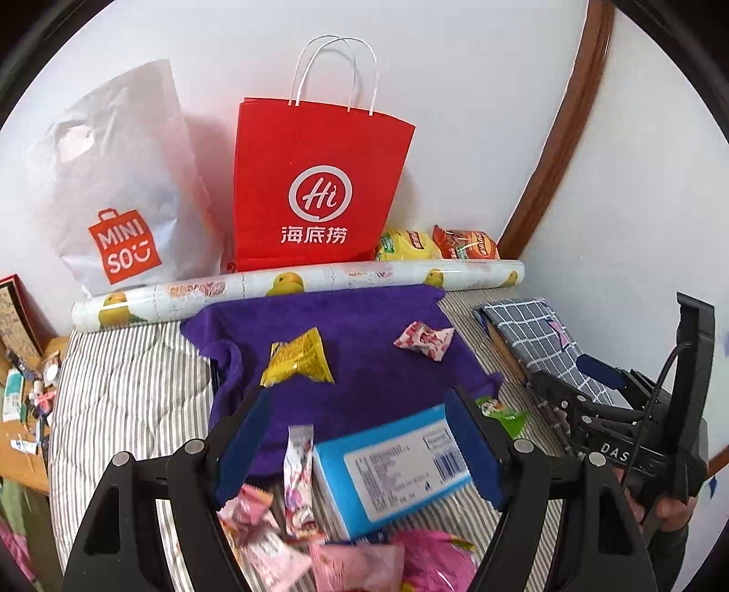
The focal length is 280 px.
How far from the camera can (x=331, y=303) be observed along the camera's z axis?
393mm

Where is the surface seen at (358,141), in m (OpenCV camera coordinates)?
(-0.001, -0.216, 0.299)

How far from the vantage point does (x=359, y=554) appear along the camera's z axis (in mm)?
157

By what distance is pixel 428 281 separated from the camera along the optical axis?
0.455 metres

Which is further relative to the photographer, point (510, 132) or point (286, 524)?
point (510, 132)

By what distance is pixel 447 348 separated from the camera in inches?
15.35

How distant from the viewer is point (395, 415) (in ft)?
1.026

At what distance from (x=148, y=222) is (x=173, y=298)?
10.1 centimetres

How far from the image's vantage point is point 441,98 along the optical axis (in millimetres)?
371

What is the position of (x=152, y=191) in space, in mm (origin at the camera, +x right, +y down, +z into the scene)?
(-223, -134, 219)

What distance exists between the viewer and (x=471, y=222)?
636mm

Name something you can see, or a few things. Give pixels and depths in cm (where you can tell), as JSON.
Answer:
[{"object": "duck-print roll", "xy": [295, 291], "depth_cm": 36.7}, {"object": "red-white candy packet", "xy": [423, 339], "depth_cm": 37.8}, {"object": "green packet", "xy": [500, 413]}, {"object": "blue-white box", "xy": [394, 469], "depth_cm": 21.3}, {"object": "yellow snack packet", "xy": [298, 356], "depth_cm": 28.3}, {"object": "white Miniso bag", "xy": [122, 195]}]

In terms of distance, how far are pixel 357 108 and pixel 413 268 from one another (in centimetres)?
28.3

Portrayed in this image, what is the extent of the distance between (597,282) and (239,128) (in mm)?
757

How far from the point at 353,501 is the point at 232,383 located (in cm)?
16.7

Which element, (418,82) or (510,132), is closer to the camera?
(418,82)

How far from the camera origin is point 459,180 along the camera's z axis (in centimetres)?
52.8

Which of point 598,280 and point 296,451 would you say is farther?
point 598,280
